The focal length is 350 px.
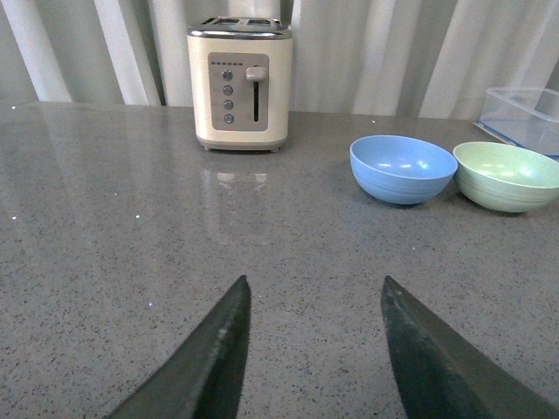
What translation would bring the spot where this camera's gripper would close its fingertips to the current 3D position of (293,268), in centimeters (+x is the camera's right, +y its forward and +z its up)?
(0.5, 23.8, -3.1)

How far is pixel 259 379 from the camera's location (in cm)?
24.1

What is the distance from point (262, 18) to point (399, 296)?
671mm

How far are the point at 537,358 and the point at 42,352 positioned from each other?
0.373 meters

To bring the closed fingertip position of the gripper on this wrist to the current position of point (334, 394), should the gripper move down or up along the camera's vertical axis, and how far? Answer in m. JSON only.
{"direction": "down", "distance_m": 0.100}

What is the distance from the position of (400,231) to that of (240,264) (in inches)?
7.43

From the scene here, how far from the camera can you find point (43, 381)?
0.775ft

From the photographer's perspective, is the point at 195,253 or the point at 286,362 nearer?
the point at 286,362

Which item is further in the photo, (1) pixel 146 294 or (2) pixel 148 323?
(1) pixel 146 294

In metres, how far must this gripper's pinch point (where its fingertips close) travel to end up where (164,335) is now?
0.208

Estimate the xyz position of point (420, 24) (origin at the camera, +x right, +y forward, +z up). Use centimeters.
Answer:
(28.5, 69.7, 38.3)

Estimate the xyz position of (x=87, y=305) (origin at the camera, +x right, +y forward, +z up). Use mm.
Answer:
(-162, 292, -76)

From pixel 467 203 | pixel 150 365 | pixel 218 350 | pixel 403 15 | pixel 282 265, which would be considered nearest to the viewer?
pixel 218 350

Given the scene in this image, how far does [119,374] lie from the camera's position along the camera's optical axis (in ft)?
0.791

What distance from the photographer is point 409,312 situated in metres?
0.082

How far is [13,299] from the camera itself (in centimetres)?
29.5

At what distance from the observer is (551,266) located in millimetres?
357

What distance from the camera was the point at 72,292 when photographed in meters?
0.303

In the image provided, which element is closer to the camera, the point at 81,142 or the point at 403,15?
the point at 81,142

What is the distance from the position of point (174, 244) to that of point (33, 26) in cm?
66.3

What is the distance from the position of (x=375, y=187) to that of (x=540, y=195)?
0.609 feet

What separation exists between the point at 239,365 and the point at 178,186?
0.418m

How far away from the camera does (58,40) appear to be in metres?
0.730

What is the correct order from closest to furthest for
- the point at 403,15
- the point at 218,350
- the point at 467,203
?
1. the point at 218,350
2. the point at 467,203
3. the point at 403,15

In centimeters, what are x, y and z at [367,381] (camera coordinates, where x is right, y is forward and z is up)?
(6.1, 24.1, -11.7)

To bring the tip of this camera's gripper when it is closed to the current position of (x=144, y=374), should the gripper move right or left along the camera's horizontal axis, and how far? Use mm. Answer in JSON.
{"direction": "left", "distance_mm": 103}

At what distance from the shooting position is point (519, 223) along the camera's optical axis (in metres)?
0.425
